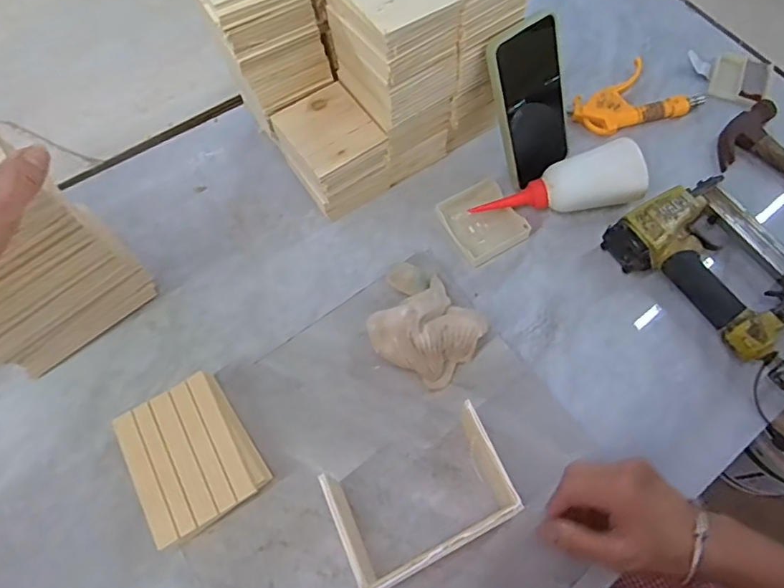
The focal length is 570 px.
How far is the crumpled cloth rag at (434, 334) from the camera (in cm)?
50.2
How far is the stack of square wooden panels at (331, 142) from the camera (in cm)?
55.6
